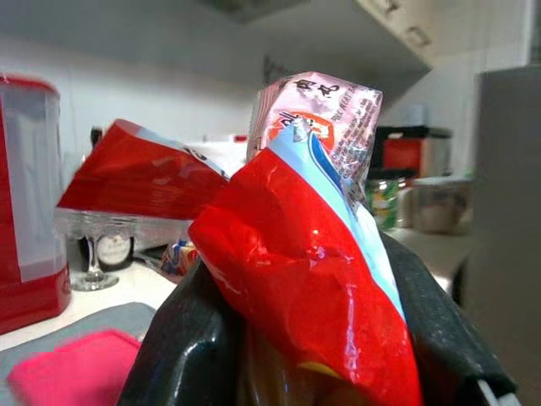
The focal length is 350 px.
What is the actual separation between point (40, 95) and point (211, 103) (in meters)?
0.544

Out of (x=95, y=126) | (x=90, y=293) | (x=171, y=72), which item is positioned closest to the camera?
(x=90, y=293)

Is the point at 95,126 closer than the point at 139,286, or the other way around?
the point at 139,286

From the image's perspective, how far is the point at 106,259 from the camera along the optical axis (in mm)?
566

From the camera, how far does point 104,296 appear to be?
49.4cm

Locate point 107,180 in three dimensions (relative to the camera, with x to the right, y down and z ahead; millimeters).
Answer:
(-37, -4, 75)

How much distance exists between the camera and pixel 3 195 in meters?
0.375

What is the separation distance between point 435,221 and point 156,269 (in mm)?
726

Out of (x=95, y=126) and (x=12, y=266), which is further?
(x=95, y=126)

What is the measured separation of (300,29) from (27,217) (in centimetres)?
81.4

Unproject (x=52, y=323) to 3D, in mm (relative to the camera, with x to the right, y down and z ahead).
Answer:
(-274, 152, 422)

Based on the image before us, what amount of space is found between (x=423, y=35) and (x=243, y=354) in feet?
4.512

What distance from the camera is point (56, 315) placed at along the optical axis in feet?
1.430

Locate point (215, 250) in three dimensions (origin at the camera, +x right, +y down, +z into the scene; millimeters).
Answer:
(-10, 9, 60)

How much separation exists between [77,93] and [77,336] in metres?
0.473

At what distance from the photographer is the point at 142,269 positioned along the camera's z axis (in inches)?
23.27

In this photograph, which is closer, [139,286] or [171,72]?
[139,286]

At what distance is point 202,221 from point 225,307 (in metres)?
0.016

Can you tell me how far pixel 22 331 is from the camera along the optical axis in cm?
39.8

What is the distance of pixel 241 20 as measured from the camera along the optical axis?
0.914m

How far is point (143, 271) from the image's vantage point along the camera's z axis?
1.913 ft

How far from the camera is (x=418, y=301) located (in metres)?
0.061

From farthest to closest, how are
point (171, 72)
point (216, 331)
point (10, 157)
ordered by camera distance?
point (171, 72) > point (10, 157) > point (216, 331)
